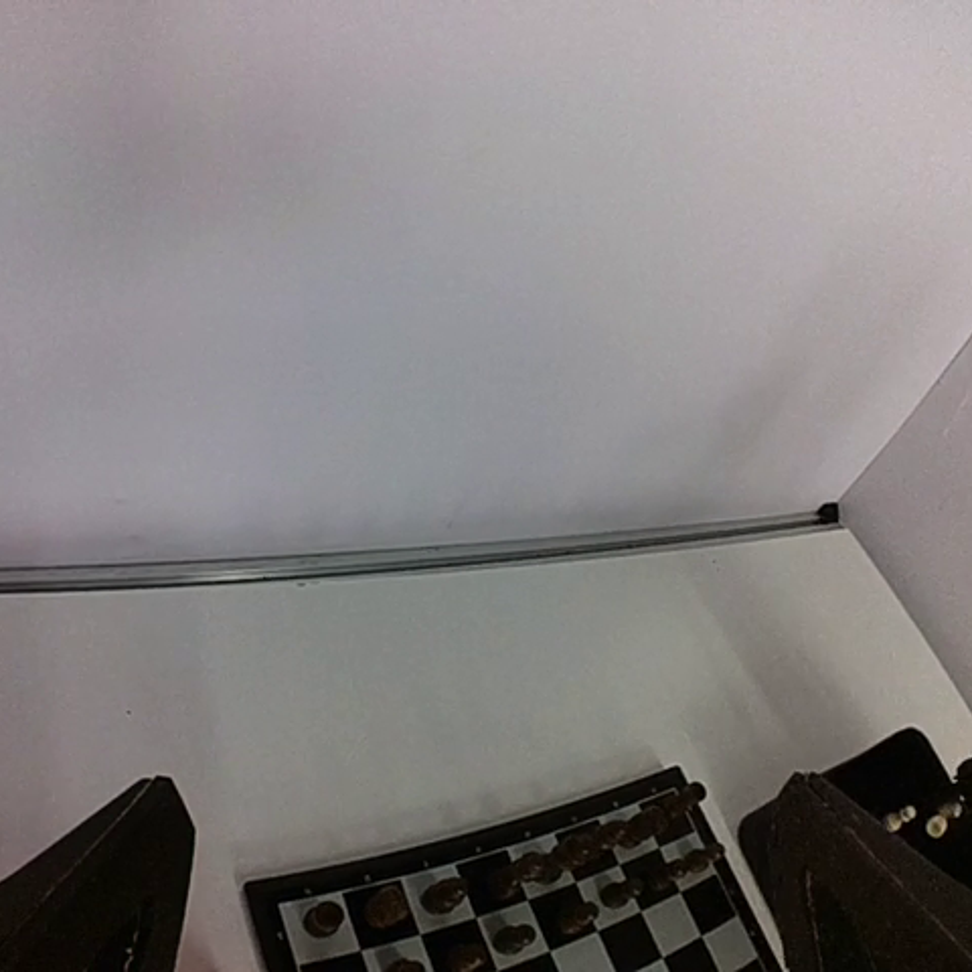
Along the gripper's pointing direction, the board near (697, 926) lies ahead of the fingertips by 13cm.
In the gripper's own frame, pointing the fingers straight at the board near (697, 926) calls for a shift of 13cm to the right and 30cm down.
